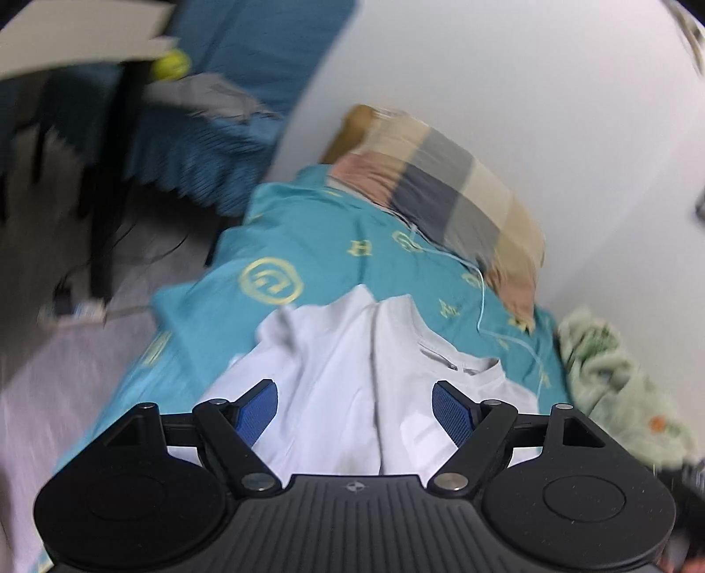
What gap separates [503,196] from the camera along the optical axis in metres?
0.86

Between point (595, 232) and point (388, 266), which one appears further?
point (595, 232)

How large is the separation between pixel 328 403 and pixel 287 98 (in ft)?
3.28

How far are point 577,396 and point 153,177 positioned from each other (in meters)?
1.16

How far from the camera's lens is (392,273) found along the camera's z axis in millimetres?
503

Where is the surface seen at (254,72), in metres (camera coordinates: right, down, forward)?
(-0.315, -0.736, 0.797)

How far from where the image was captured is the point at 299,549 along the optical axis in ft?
0.14

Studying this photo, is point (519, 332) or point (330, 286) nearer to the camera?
point (330, 286)

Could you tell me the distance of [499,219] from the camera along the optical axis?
2.750 feet

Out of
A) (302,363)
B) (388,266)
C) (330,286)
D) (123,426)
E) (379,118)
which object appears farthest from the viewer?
(379,118)

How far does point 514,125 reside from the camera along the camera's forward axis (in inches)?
34.80

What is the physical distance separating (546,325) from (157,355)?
37.07 inches

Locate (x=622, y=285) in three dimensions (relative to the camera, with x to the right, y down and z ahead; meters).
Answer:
(1.021, -0.088, 0.952)

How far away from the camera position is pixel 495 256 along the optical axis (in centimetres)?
81.9

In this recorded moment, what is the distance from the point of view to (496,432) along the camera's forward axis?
7.6cm

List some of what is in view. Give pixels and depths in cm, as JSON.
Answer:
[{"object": "teal bed sheet", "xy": [317, 247], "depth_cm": 43.9}, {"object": "white T-shirt", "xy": [335, 366], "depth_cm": 28.5}]

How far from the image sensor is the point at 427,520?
0.158 ft

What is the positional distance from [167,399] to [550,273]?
1.40 meters
